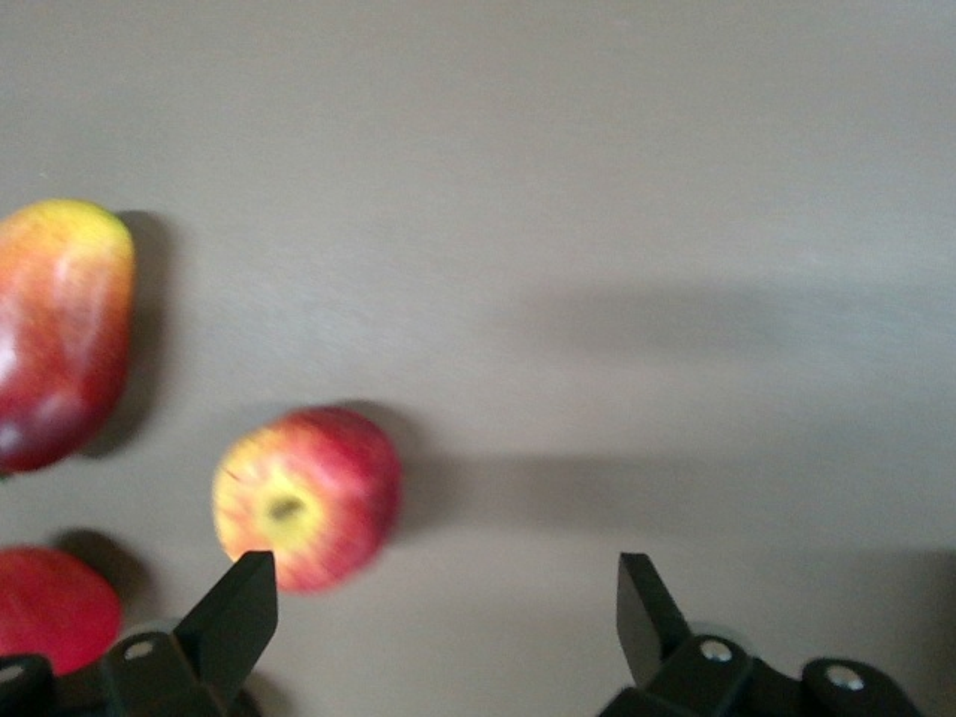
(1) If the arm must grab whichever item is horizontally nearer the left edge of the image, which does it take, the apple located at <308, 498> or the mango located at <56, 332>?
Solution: The mango.
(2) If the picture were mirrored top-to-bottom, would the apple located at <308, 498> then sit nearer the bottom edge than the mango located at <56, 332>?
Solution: No.
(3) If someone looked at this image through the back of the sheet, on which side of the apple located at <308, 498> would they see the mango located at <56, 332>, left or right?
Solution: Right.
